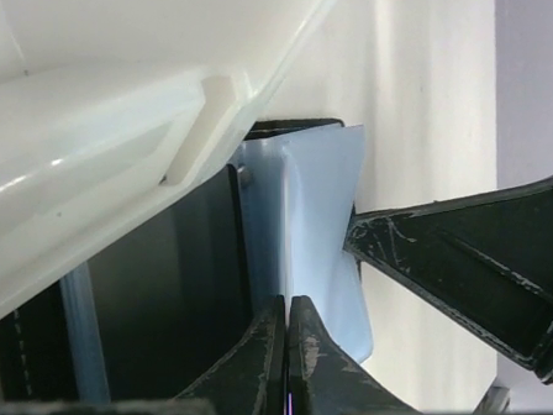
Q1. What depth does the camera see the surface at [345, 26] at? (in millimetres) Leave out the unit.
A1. 230

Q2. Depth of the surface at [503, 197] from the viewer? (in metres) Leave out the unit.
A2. 0.185

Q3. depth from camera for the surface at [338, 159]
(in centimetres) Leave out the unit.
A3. 18.7

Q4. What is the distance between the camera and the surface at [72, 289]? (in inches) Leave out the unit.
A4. 4.2

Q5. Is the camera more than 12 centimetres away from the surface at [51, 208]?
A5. no

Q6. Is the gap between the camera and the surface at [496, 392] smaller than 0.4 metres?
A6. no

